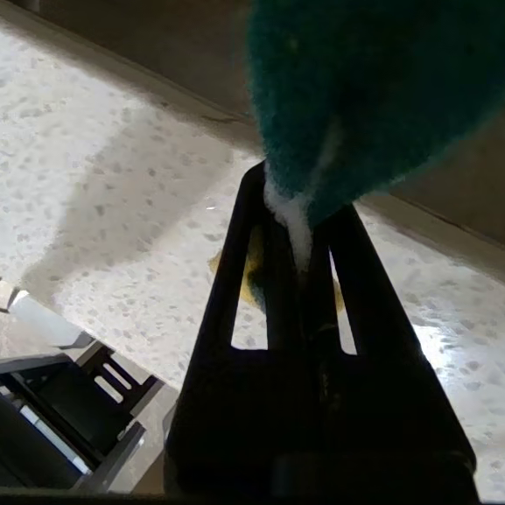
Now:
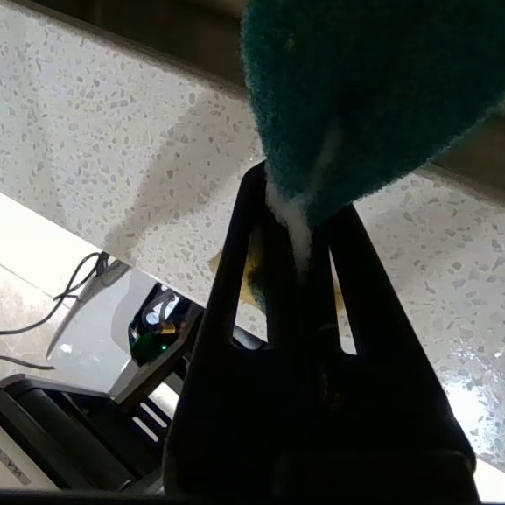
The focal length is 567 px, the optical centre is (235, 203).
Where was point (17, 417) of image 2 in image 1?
out of view
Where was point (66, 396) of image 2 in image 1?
[16, 376]
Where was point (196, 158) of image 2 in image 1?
[133, 195]
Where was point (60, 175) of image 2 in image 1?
out of view
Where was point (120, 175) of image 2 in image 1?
[37, 204]
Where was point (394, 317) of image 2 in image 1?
on the gripper
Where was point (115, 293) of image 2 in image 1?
hidden
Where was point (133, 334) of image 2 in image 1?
hidden
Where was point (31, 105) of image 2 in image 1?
out of view
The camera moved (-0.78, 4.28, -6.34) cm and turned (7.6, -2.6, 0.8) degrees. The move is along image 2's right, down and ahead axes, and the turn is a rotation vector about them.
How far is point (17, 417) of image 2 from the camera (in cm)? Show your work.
In image 1: out of view, so can't triangulate
Estimated depth ≈ 42.9 cm
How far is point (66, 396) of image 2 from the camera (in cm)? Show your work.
In image 1: (16, 376)
Lens distortion: small
Without the rotation = (16, 376) rotated by (-7.6, 2.6, -0.8) degrees = (38, 462)
Disparity in y = 462 - 396 = 66 px
Pixels from centre = 462 - 203 = 259 px
Depth = (focal length * move down - pixels from centre * move ahead) / disparity = (567 * 4.28 - 259 * (-6.34)) / 66 = (2426.76 - (-1642.06)) / 66 = 4068.82 / 66 = 61.6 cm
